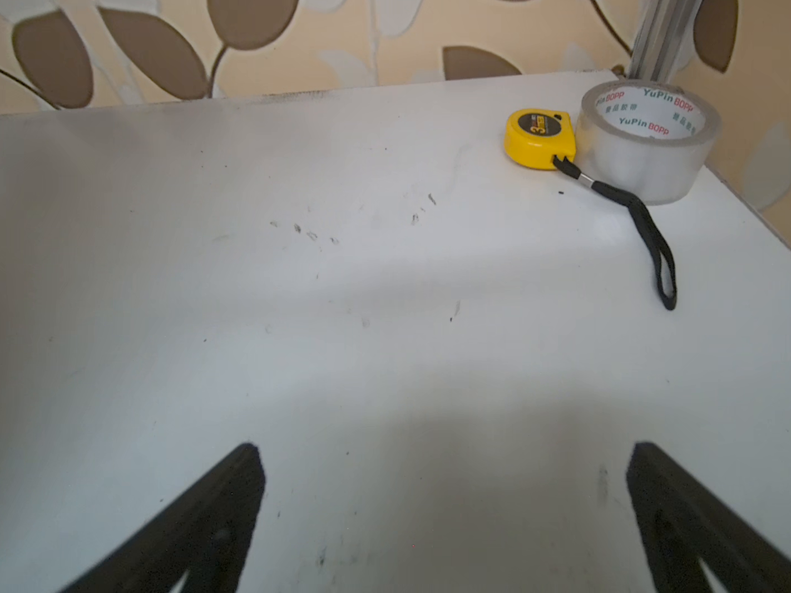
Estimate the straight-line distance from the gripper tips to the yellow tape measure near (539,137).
24.4 cm
